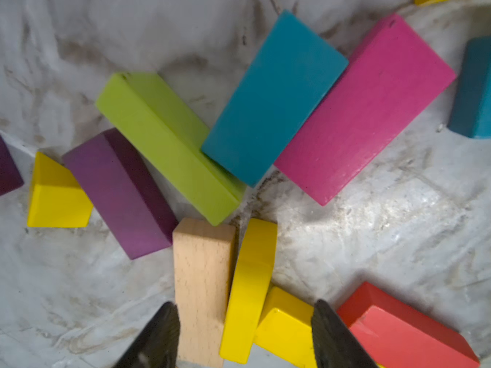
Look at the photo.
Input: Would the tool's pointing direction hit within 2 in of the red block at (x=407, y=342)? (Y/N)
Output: N
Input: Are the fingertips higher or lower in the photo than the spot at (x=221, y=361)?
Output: higher
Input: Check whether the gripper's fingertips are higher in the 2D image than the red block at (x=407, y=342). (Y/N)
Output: Y
